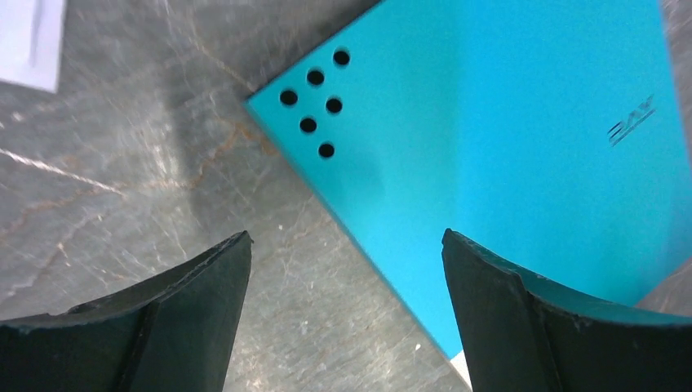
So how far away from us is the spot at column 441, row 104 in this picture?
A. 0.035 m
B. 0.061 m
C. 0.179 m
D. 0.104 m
C. 0.179 m
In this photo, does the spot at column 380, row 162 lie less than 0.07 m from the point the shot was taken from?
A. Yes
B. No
B. No
